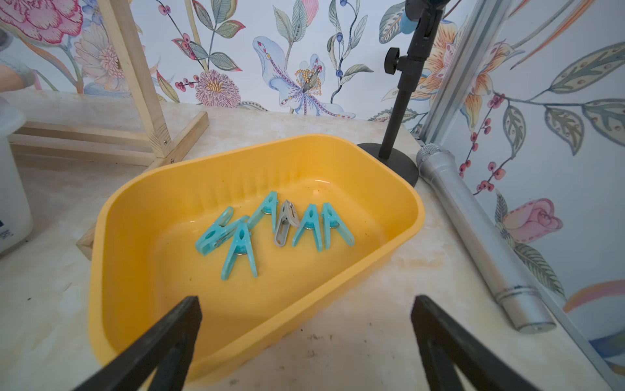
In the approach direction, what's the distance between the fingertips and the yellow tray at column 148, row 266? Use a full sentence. Depth-wise, along the approach, the yellow tray at column 148, row 266 lies in front of the fingers by 7.5cm.
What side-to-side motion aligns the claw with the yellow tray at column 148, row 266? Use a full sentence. With respect to the gripper tips, the lateral displacement of the yellow tray at column 148, row 266 is 13.5cm to the left.
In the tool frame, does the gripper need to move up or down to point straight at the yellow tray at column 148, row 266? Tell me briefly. Shift down.
